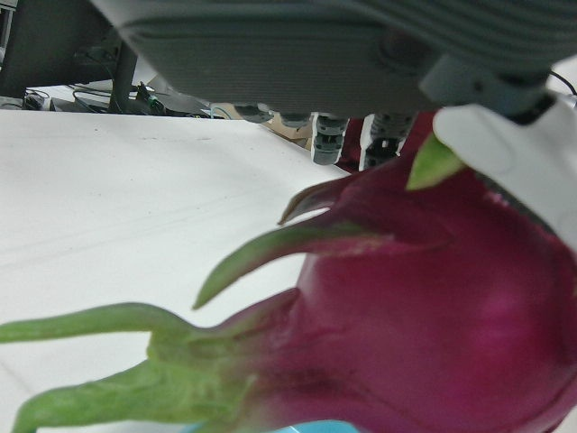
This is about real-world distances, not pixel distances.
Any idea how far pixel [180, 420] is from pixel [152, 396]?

About 1.3 cm.

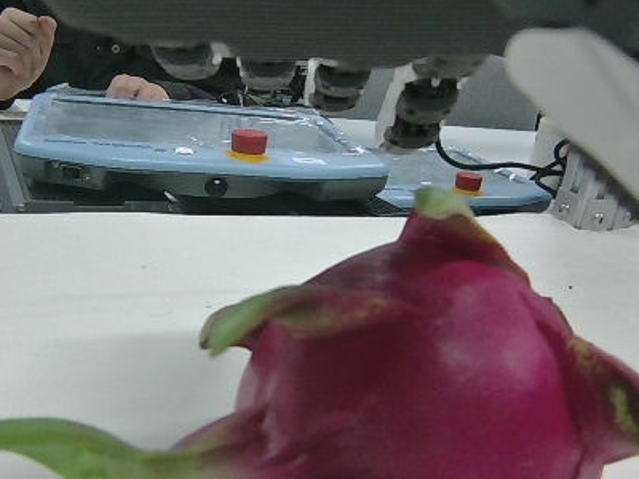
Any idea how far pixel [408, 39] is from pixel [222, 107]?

About 66.7 cm.

